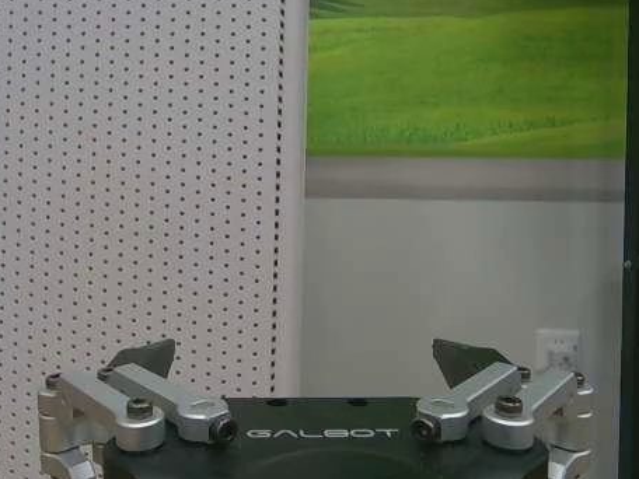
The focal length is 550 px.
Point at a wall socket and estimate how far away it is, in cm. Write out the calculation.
Location: (557, 345)
Endpoints: (537, 350), (580, 350)
Apparent size = 580 - 537 = 43 px
Actual size ~ 8.4 cm
Distance from the camera = focal length * actual size / apparent size = 550 * 8.4 / 43 = 107.4 cm
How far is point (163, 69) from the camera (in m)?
0.617
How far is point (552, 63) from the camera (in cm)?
109.9
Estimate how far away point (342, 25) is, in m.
1.129
